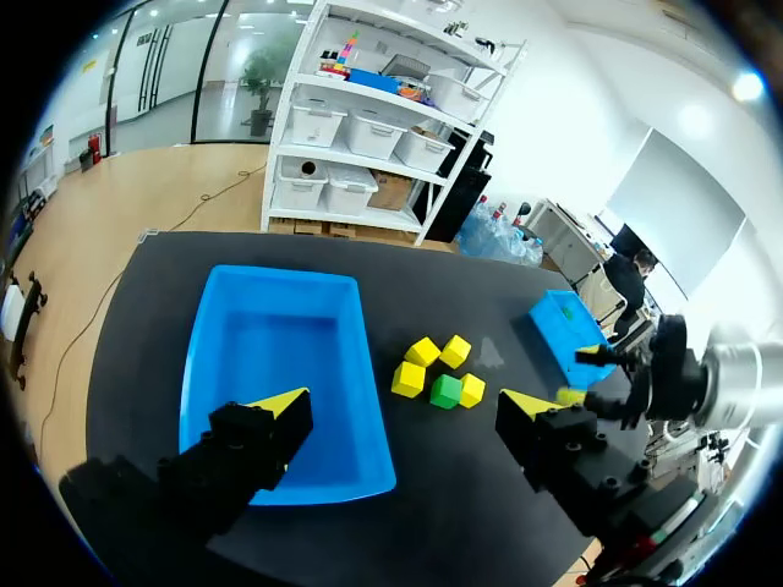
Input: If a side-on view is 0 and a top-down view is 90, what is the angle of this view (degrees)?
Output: 42
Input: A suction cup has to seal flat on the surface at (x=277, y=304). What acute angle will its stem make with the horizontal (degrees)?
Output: 2
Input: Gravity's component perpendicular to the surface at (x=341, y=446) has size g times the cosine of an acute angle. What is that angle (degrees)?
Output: 3
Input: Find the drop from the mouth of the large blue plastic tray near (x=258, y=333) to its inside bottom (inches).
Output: 2.7
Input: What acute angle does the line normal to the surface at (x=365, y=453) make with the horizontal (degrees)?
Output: 2
